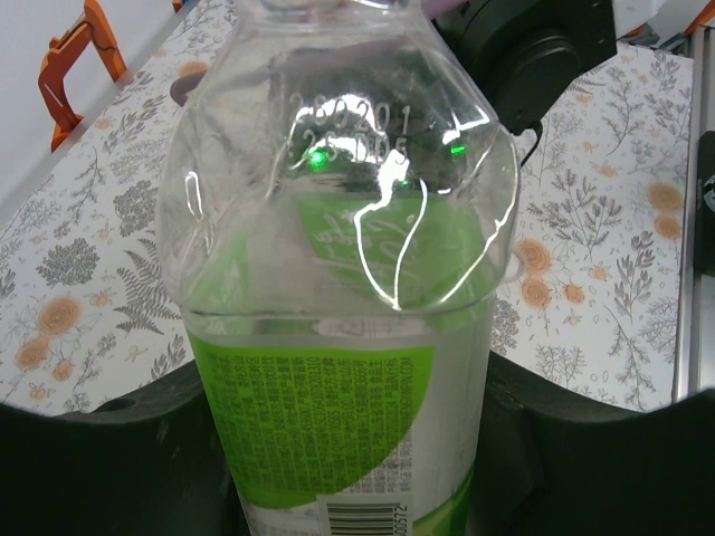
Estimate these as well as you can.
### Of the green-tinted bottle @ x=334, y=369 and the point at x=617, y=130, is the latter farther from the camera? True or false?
true

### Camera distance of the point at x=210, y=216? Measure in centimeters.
6.8 cm

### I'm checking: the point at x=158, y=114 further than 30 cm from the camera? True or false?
true

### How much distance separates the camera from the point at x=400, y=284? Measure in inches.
2.5 in

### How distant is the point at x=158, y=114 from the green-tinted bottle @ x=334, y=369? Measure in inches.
23.3 in

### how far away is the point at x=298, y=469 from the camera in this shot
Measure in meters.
0.073 m

